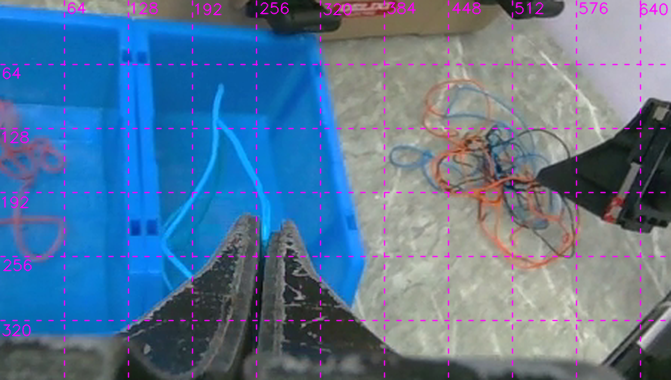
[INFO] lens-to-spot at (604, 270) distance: 70 centimeters
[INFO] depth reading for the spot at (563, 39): 88 centimeters
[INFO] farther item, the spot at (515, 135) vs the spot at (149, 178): the spot at (515, 135)
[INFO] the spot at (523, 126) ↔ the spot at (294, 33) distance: 37 centimeters
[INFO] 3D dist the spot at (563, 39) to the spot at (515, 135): 23 centimeters
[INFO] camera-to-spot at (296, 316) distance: 9 centimeters
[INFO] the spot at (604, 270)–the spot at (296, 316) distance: 68 centimeters
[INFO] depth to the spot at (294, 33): 49 centimeters
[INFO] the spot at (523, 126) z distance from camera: 75 centimeters
